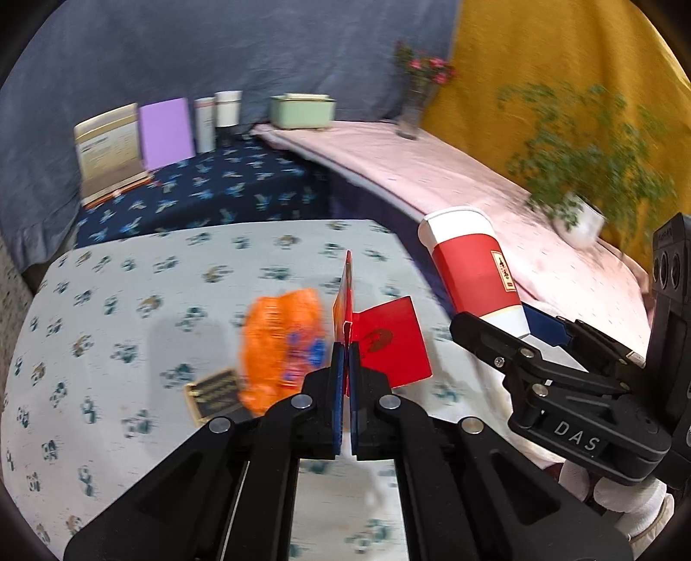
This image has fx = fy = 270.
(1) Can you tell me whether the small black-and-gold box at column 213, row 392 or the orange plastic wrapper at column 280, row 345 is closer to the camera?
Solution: It looks like the small black-and-gold box is nearer.
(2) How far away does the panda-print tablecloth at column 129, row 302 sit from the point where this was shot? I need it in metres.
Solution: The camera is 0.258 metres from the panda-print tablecloth at column 129, row 302.
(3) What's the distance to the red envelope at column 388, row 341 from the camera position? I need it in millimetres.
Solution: It's 149 millimetres away.
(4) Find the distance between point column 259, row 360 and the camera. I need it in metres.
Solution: I'd estimate 0.224 metres.
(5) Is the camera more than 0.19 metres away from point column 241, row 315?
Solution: yes
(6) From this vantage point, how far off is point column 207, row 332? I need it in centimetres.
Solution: Somewhere near 25.8 centimetres.
